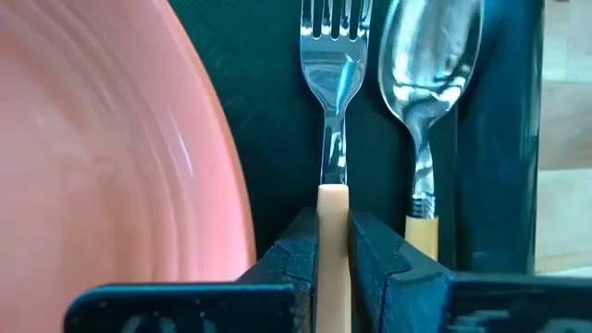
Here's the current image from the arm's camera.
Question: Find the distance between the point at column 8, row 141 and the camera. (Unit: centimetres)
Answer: About 8.8 cm.

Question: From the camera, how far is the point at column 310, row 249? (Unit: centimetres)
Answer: About 7.2 cm.

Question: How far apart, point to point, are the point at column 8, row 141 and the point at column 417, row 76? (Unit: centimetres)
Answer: Roughly 13.8 cm in a straight line.

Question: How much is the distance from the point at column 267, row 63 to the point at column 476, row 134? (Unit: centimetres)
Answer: About 9.0 cm.

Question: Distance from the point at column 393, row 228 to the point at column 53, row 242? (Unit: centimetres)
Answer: ~12.2 cm

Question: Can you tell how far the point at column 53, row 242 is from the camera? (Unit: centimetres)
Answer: The point at column 53, row 242 sits about 9.3 cm away.

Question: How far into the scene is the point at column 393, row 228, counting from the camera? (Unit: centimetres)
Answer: Around 12.7 cm.

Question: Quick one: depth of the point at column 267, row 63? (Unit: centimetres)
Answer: About 10.9 cm from the camera.

